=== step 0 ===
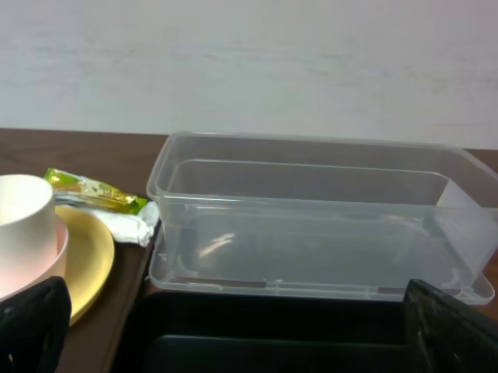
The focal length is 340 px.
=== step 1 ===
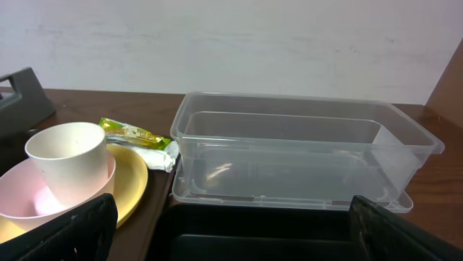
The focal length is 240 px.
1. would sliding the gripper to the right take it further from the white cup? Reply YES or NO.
YES
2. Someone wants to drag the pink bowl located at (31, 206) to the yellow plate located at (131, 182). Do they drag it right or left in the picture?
right
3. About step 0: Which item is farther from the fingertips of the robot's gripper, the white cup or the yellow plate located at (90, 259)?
yellow plate
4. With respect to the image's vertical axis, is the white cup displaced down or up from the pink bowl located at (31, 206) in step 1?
up
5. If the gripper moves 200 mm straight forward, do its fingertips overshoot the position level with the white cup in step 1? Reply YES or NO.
YES
